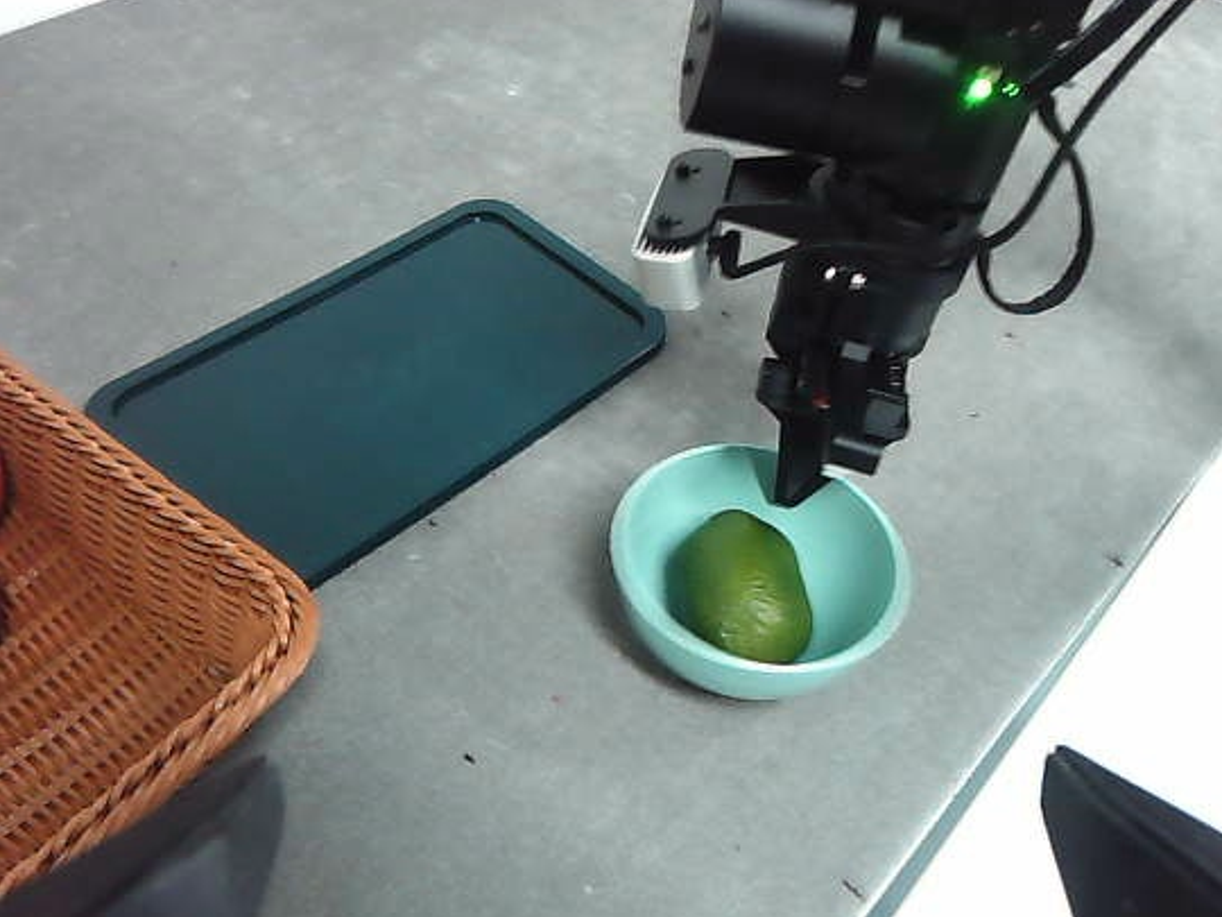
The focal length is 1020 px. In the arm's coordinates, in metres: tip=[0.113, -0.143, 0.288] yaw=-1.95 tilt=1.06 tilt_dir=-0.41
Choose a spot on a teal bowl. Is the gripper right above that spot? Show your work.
Teal bowl: pixel (661, 628)
Spot straight below the gripper: below the image
Gap right in the image ≈ 0.007 m
Gap up in the image ≈ 0.177 m
Image right, in the arm's axes = (cos(yaw), sin(yaw)) = (cos(-1.95), sin(-1.95)) = (-0.370, -0.929)
Image up, in the arm's axes = (-sin(yaw), cos(yaw)) = (0.929, -0.370)
Move = gap right × image right + gap up × image up = 0.007 × (-0.370, -0.929) + 0.177 × (0.929, -0.370) = (0.162, -0.072) m
Target = tip + move = (0.113, -0.143) + (0.162, -0.072) = (0.275, -0.215) m
Distance to move = √(0.162² + (-0.072)²) = 0.177 m
Lined up (within 0.02 m)? 0.177 ≥ 0.02, so no
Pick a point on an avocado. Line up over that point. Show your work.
Avocado: pixel (745, 585)
Spot straight below the gripper: below the image
Gap right in the image ≈ 0.041 m
Gap up in the image ≈ 0.198 m
Image right, in the arm's axes = (cos(yaw), sin(yaw)) = (cos(-1.95), sin(-1.95)) = (-0.370, -0.929)
Image up, in the arm's axes = (-sin(yaw), cos(yaw)) = (0.929, -0.370)
Move = gap right × image right + gap up × image up = 0.041 × (-0.370, -0.929) + 0.198 × (0.929, -0.370) = (0.169, -0.111) m
Target = tip + move = (0.113, -0.143) + (0.169, -0.111) = (0.282, -0.254) m
Distance to move = √(0.169² + (-0.111)²) = 0.202 m
Lined up before moving (within 0.02 m)? 0.202 ≥ 0.02, so no
